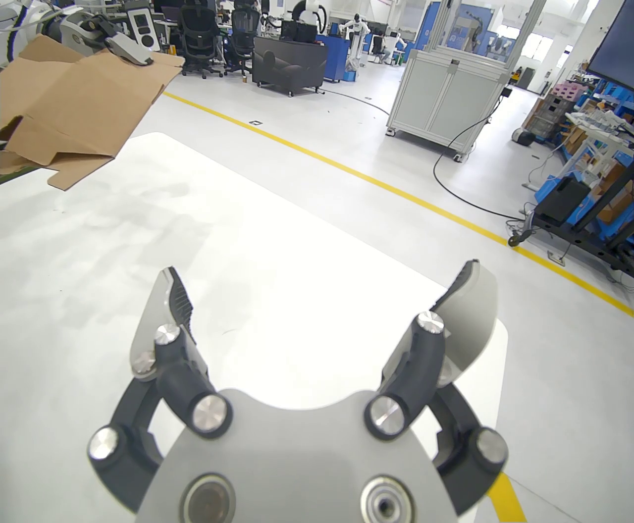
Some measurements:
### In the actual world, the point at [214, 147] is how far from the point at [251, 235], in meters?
That's roughly 1.88m.

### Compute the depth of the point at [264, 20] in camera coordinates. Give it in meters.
Somewhere near 3.15m.

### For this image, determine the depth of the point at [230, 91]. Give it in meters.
Maybe 3.13m.

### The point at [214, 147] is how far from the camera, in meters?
The depth is 1.99m.

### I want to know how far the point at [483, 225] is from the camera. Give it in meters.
About 1.73m from the camera.

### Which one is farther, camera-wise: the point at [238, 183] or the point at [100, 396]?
The point at [238, 183], by depth.

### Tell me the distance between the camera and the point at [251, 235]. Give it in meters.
Its depth is about 0.45m.

